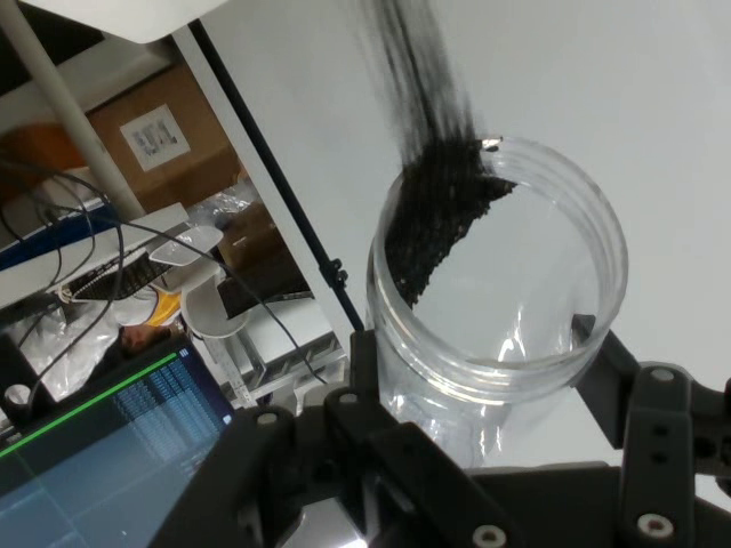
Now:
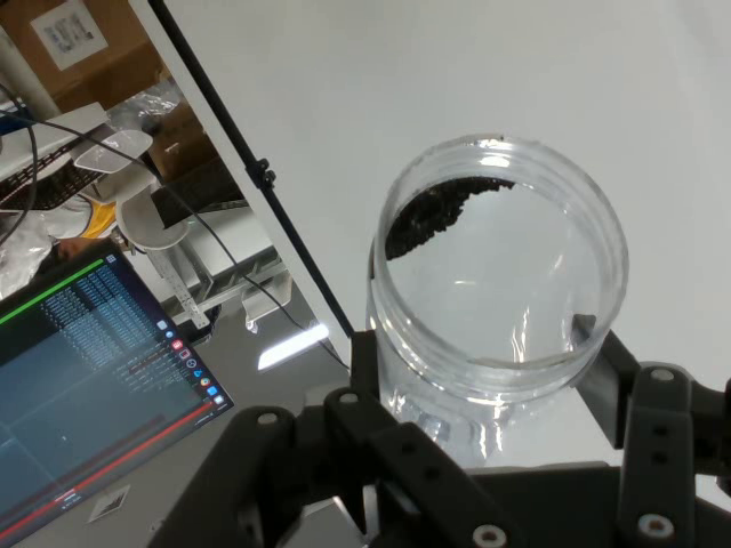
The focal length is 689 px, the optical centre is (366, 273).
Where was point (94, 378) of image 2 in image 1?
[158, 472]
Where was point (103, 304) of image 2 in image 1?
[173, 397]
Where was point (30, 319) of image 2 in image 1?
[102, 410]
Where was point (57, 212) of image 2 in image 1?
[126, 301]
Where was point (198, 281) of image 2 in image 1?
[251, 368]
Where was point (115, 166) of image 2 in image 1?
[186, 259]
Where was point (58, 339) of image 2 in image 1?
[127, 432]
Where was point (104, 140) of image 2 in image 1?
[178, 236]
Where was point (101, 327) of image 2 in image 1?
[169, 420]
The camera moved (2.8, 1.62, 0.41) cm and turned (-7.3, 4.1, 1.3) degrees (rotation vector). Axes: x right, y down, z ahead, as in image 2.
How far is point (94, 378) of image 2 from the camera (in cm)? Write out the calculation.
In image 1: (158, 472)
Lens distortion: small
Without the rotation = (158, 472) rotated by (7.3, -4.1, -1.3) degrees = (113, 388)
Parallax in x = 113 - 94 = 19 px
Pixels from centre = 113 - 366 = -253 px
Depth = (focal length · move right - pixels from centre · move ahead) / parallax = (689 · 2.8 - (-253) · 0.41) / 19 = (1929.2 - (-103.73)) / 19 = 2032.93 / 19 = 107.0 cm
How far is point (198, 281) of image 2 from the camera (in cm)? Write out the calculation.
In image 1: (251, 368)
Lens distortion: small
Without the rotation = (251, 368) rotated by (7.3, -4.1, -1.3) degrees = (202, 283)
Parallax in x = 202 - 198 = 4 px, too small to triangulate
Depth ≈ 434.4 cm
